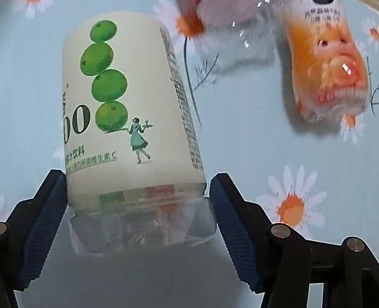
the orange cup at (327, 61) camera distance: 15.3 centimetres
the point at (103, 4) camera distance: 17.5 centimetres
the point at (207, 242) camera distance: 16.5 centimetres
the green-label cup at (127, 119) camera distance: 9.0 centimetres
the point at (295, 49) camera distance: 17.5 centimetres
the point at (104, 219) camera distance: 9.0 centimetres
